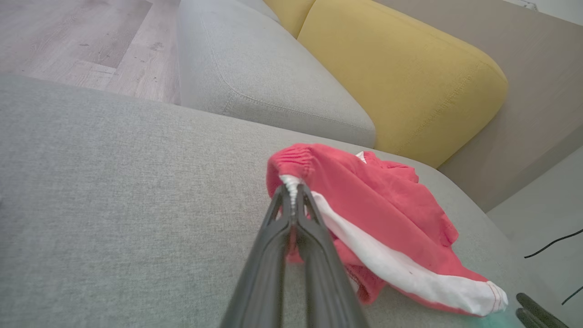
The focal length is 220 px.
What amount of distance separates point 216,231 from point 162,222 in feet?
0.126

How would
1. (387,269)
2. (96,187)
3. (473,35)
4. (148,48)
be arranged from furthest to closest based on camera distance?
(148,48), (473,35), (96,187), (387,269)

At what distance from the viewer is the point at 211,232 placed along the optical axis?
0.172 meters

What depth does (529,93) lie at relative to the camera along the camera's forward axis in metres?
0.702

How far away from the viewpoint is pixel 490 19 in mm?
813

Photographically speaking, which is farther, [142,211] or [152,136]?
[152,136]

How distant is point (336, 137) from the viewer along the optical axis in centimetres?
66.6

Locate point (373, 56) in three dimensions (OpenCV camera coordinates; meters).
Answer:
(0.324, -0.469, 0.877)

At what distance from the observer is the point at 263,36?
2.637 feet

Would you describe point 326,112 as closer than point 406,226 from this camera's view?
No

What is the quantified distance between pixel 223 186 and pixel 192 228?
0.054 m

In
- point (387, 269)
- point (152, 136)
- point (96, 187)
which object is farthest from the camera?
point (152, 136)

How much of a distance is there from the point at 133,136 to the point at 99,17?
148.7 centimetres

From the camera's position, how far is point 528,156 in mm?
695

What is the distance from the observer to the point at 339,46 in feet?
3.481

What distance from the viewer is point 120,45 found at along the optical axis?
1014 mm

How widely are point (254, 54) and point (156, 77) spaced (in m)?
0.616

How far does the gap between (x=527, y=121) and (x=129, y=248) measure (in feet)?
3.518

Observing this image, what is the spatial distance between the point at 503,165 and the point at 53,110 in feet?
3.622

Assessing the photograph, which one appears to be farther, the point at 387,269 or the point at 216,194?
the point at 216,194

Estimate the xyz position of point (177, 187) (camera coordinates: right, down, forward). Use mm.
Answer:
(-97, 11, 188)

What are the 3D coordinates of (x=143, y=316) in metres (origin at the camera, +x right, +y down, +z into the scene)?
(-0.083, 0.080, 0.120)

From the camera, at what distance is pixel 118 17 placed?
1.211m
